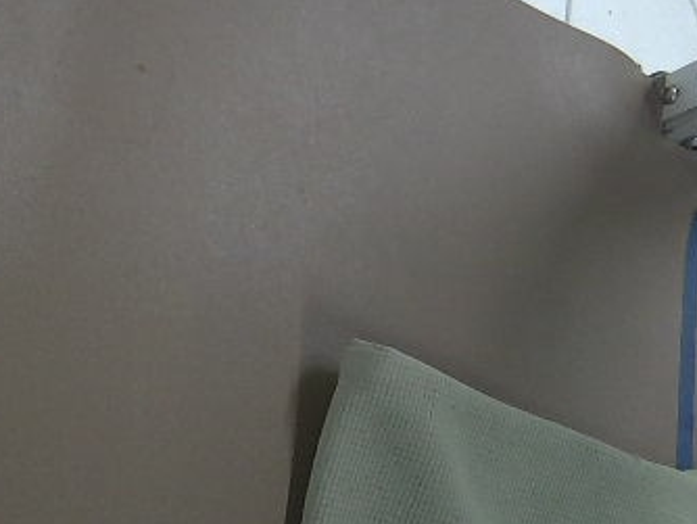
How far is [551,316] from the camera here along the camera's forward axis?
40.8cm

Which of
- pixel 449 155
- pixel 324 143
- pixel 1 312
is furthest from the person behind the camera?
pixel 449 155

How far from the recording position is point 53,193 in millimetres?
297

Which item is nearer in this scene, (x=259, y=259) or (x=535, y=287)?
(x=259, y=259)

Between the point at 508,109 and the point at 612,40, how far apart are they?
27.6cm

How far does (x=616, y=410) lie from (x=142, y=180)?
22.5cm

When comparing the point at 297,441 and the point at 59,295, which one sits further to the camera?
the point at 297,441

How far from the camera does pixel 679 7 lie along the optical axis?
0.717m

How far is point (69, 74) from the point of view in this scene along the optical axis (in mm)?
311

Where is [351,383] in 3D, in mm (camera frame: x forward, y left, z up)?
(336, -1, -42)

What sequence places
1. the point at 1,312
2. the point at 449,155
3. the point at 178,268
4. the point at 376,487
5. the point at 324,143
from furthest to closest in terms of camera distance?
the point at 449,155 → the point at 324,143 → the point at 376,487 → the point at 178,268 → the point at 1,312

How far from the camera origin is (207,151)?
333mm

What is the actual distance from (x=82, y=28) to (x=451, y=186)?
15.7cm

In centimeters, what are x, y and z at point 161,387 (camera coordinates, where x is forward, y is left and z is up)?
(30.1, 5.9, -3.9)

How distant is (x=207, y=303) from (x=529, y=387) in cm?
14.4

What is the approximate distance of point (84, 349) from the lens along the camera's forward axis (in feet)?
0.950

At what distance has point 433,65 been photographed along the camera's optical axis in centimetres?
40.6

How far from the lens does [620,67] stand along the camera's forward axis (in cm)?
47.4

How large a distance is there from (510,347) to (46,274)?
0.188 metres

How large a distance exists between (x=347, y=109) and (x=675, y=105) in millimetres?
181

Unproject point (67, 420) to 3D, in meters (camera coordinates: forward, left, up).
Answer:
(0.281, 0.083, -0.047)

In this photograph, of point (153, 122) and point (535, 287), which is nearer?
point (153, 122)

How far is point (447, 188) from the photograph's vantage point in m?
0.393
